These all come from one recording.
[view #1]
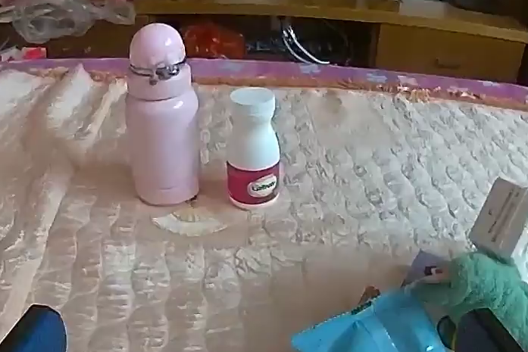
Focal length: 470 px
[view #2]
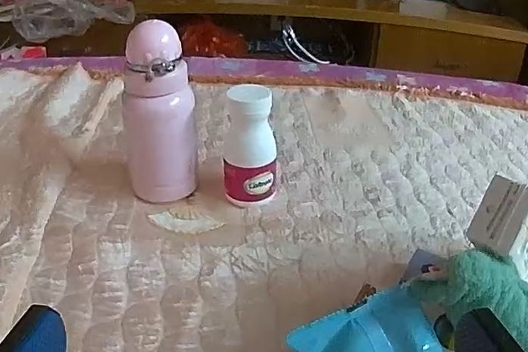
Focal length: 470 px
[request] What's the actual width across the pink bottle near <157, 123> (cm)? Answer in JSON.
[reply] {"estimate_cm": 6.4}
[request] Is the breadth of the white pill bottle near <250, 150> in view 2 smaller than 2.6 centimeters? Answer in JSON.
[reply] {"estimate": false}
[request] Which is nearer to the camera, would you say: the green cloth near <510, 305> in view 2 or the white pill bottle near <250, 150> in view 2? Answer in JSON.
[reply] {"estimate": "green cloth"}
